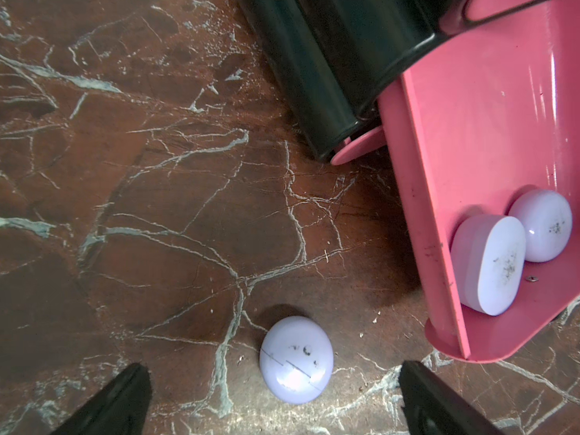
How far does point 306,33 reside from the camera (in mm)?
164

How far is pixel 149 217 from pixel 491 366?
29.0 cm

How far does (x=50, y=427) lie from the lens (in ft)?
0.468

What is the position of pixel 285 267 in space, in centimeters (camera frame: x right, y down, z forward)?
(-0.4, 3.5, 19.7)

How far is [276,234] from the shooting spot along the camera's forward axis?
0.658ft

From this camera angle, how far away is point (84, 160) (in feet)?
0.576

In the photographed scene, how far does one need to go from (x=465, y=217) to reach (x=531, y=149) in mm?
81

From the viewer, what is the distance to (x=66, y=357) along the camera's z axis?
151 millimetres

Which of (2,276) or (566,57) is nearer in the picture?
(2,276)

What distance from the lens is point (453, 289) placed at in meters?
0.146

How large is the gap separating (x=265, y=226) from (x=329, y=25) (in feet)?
0.399

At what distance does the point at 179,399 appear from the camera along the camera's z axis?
162 millimetres

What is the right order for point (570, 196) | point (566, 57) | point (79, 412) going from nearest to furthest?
1. point (79, 412)
2. point (566, 57)
3. point (570, 196)

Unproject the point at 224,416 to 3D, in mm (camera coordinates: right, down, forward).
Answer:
(-43, 122, 167)

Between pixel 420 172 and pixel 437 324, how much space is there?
9.4 centimetres

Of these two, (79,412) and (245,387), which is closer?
(79,412)

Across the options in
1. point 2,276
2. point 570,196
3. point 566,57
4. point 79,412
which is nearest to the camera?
point 79,412

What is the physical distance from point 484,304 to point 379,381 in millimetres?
89

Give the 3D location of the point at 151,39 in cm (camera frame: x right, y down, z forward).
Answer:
(-11.1, -13.2, 20.6)

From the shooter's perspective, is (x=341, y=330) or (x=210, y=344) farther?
(x=341, y=330)

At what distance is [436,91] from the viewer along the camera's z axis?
0.550ft

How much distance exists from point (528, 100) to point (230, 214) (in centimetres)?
23.1

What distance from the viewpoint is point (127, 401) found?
76 mm
